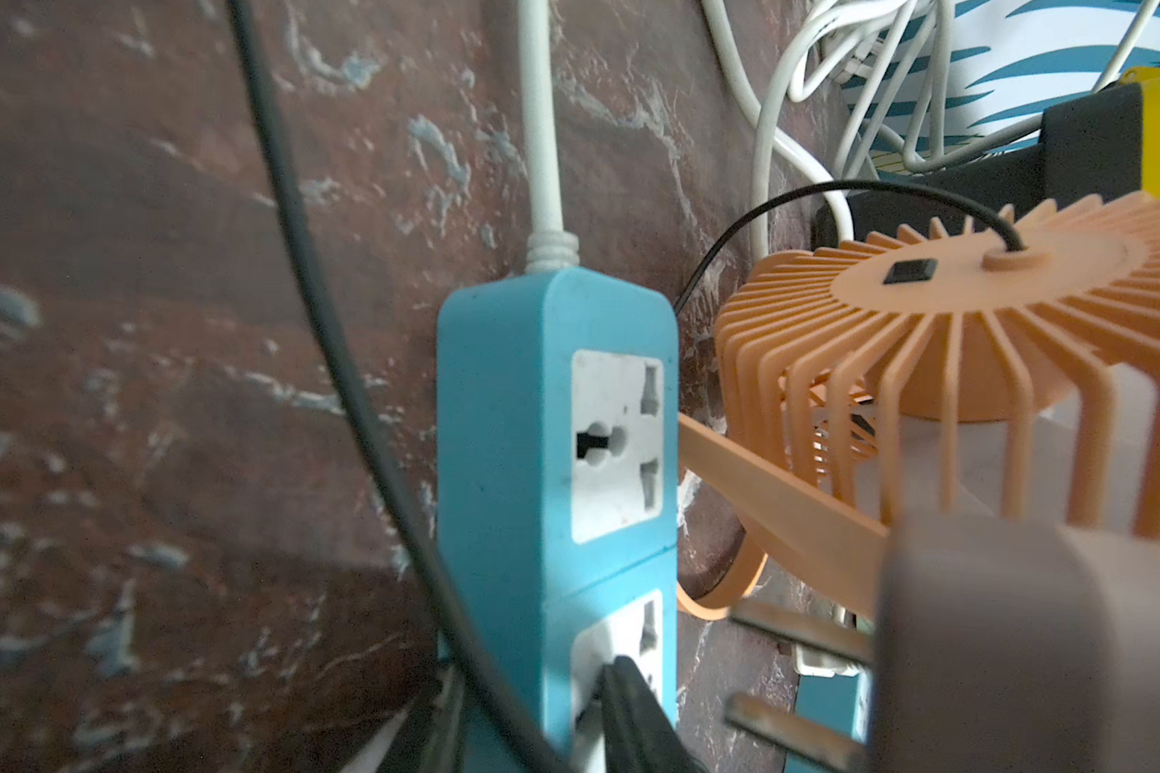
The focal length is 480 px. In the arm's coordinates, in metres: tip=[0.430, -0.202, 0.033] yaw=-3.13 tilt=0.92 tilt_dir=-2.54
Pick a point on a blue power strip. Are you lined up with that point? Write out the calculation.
Blue power strip: pixel (558, 346)
Spot straight below the gripper: (530, 675)
Gap right in the picture ≈ -0.004 m
Gap up in the picture ≈ 0.060 m
Picture right, in the arm's axes = (cos(yaw), sin(yaw)) = (cos(-3.13), sin(-3.13)) = (-1.000, -0.012)
Picture up, in the arm's axes = (-sin(yaw), cos(yaw)) = (0.012, -1.000)
Move = gap right × picture right + gap up × picture up = -0.004 × (-1.000, -0.012) + 0.060 × (0.012, -1.000) = (0.005, -0.060) m
New position = tip + move = (0.430, -0.202) + (0.005, -0.060) = (0.435, -0.262) m
Length of the move = √(0.005² + (-0.060)²) = 0.060 m
Lined up (within 0.02 m)? 0.060 ≥ 0.02, so no
